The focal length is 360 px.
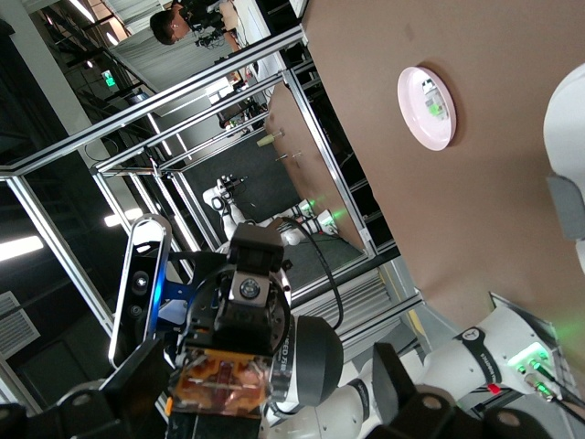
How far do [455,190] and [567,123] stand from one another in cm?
55.5

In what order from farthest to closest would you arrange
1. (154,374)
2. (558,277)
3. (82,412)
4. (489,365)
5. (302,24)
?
1. (302,24)
2. (489,365)
3. (558,277)
4. (154,374)
5. (82,412)

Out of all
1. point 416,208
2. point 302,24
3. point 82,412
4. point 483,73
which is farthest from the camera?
point 302,24

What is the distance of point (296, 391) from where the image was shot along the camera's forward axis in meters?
0.292

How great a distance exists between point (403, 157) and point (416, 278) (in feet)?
2.096

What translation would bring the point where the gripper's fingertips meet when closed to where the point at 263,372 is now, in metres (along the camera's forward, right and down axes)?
(0.057, -0.009, 0.035)

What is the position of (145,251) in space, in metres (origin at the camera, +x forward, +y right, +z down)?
(0.280, -0.119, 0.024)

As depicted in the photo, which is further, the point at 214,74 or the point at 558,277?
the point at 214,74

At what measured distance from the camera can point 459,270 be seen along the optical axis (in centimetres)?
101.5

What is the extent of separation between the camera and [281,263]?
265 mm

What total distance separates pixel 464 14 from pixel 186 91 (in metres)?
1.038

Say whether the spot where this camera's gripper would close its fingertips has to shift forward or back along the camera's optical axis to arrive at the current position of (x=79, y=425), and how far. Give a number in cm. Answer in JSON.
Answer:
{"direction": "back", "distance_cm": 7.2}

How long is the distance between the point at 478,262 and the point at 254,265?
803 millimetres

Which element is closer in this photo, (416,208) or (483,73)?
(483,73)

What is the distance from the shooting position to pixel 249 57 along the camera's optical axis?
1324mm

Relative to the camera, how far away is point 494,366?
0.739 meters

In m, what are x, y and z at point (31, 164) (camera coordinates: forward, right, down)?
(1.420, -1.068, -0.230)

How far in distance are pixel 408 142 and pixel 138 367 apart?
93.0 centimetres

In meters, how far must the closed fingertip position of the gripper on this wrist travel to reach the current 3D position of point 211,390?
0.071

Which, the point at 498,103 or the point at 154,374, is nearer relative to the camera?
the point at 154,374

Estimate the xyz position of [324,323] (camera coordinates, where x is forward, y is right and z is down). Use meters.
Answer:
(0.317, 0.026, 0.092)

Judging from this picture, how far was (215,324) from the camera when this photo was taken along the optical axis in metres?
0.228

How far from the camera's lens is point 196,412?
0.204 meters

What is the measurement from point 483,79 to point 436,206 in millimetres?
444

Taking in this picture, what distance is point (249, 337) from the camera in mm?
230

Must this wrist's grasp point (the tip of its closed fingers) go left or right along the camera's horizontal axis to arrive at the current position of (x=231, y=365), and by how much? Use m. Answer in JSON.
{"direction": "left", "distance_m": 0.028}

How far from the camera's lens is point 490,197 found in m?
0.705
